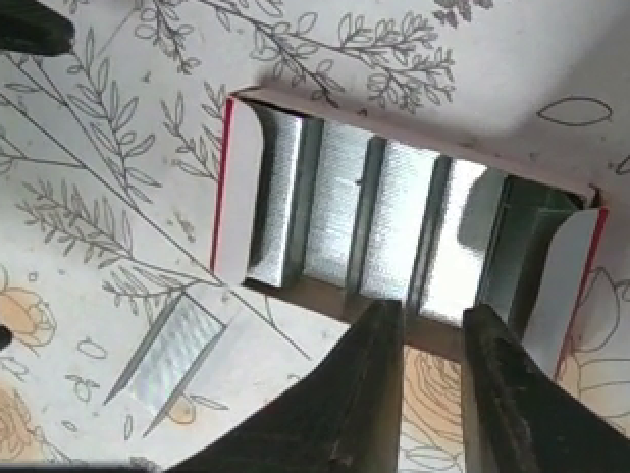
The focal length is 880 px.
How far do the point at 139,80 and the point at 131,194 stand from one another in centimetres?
2.6

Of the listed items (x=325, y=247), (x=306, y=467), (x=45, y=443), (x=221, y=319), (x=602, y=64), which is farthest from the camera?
(x=45, y=443)

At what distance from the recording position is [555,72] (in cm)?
14.5

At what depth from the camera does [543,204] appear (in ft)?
0.49

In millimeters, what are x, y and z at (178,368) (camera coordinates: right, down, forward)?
(-31, 30, 210)

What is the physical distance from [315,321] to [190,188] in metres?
0.04

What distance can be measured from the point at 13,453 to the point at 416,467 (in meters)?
0.12

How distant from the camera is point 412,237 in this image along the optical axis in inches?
6.47

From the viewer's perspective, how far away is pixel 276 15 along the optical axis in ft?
0.54

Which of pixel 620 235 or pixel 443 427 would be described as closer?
pixel 620 235

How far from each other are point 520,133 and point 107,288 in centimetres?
10.7

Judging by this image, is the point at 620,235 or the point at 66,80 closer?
the point at 620,235

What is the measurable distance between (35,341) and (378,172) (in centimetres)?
11.2

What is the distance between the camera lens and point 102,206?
203mm

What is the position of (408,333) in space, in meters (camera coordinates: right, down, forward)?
(0.019, 0.019, 0.174)

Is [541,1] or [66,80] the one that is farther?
[66,80]

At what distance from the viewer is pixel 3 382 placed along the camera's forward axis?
0.794 feet

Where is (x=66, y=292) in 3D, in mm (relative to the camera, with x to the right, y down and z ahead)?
(-58, 13, 218)

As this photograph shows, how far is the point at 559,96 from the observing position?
0.479ft

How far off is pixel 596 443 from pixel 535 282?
0.07 m

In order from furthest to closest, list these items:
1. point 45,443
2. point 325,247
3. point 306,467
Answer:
point 45,443, point 325,247, point 306,467

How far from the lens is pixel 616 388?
16.2cm

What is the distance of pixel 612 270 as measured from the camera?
0.15m
